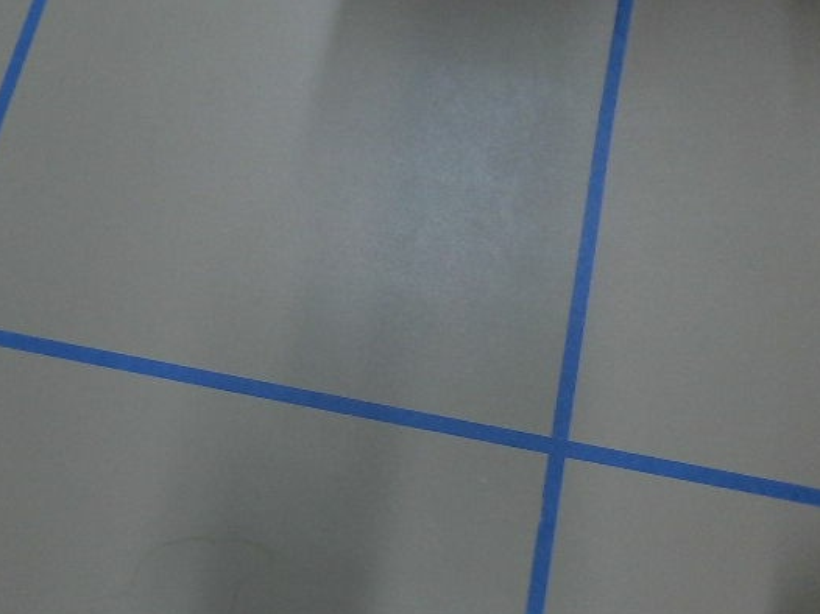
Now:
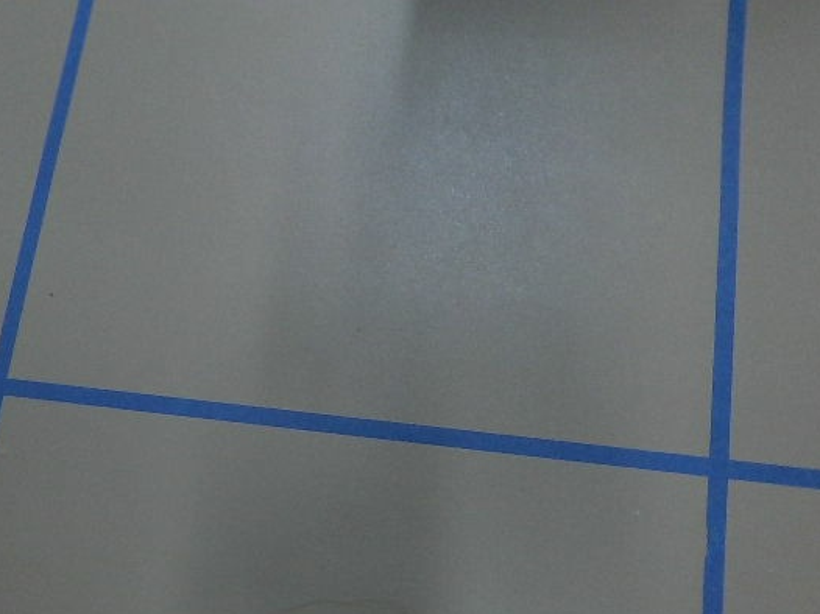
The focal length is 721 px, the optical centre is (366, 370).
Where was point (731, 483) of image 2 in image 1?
[568, 461]
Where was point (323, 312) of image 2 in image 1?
[226, 282]
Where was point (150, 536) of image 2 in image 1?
[48, 469]
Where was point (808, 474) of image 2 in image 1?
[635, 458]
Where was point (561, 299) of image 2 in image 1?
[438, 289]
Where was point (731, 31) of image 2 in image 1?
[611, 70]
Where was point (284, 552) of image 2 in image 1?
[167, 492]
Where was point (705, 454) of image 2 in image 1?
[548, 434]
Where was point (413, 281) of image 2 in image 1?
[310, 262]
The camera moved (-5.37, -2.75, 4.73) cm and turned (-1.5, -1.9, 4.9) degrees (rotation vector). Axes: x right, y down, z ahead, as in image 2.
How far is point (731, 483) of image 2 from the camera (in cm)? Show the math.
Match in image 1: (568, 461)
Lens distortion: small
With the camera's turn undone = (568, 461) rotated by (1.5, 1.9, -4.9) degrees = (600, 424)
Shift in x = 600 − 731 = -131 px
Pixels from centre = 600 − 366 = 234 px
Depth = (focal length × move right − pixels from centre × move ahead) / shift = (721 × (-5.37) − 234 × 4.73) / (-131) = (-3871.77 − 1106.82) / (-131) = -4978.59 / (-131) = 38.0 cm
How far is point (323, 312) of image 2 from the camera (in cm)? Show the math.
Match in image 1: (226, 282)
Lens distortion: small
With the camera's turn undone = (226, 282) rotated by (1.5, 1.9, -4.9) degrees = (242, 275)
Shift in x = 242 − 323 = -81 px
Pixels from centre = 242 − 366 = -124 px
Depth = (focal length × move right − pixels from centre × move ahead) / shift = (721 × (-5.37) − (-124) × 4.73) / (-81) = (-3871.77 − (-586.52)) / (-81) = -3285.25 / (-81) = 40.6 cm
